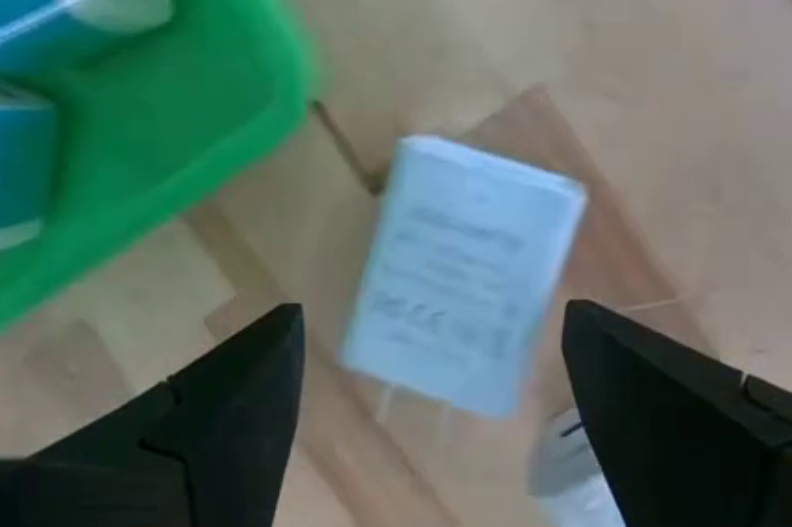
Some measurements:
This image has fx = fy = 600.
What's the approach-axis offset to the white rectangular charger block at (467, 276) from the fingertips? 0.6 cm.
